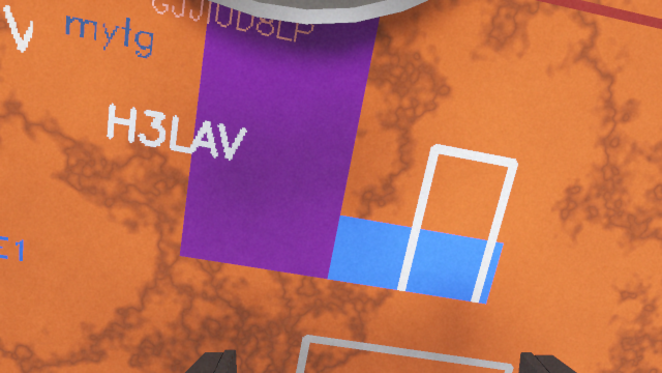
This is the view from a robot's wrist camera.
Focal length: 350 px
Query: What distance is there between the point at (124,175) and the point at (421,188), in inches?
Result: 3.9 inches
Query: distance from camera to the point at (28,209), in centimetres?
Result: 11.6 centimetres
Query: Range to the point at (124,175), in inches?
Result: 4.5 inches
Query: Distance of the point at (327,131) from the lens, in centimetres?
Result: 11.6 centimetres
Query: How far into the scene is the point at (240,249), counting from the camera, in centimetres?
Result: 12.2 centimetres
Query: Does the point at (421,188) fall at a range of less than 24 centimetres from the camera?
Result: Yep
